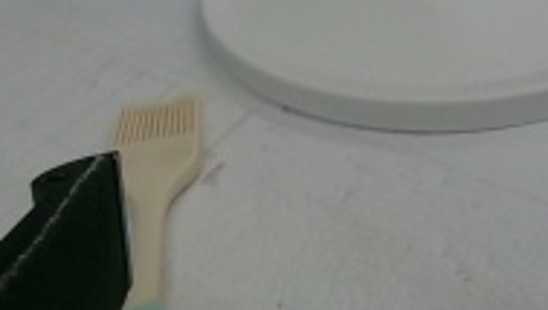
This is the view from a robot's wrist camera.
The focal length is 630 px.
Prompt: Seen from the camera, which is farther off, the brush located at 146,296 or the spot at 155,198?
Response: spot at 155,198

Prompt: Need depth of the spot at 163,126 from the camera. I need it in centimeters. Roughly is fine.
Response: 23

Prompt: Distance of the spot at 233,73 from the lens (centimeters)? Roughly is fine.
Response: 25

